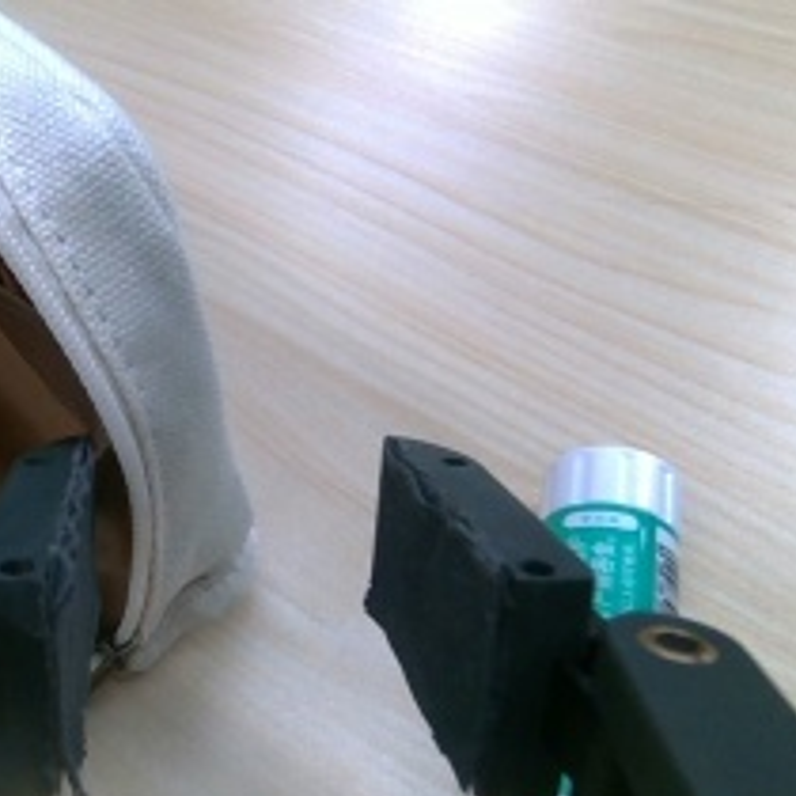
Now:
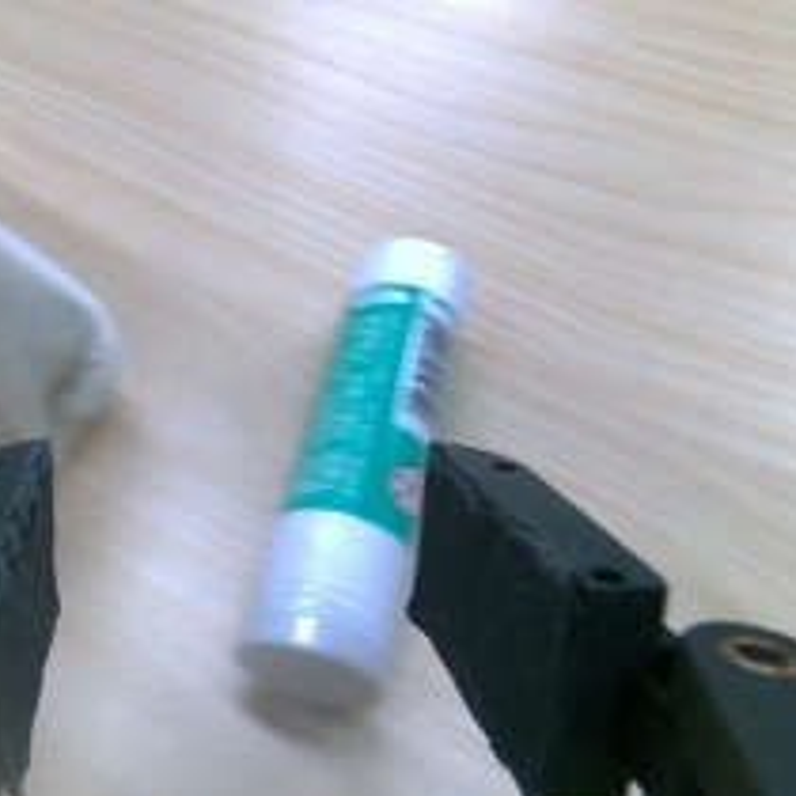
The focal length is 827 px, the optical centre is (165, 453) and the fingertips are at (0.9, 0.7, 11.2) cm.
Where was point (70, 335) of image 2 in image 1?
[232, 537]
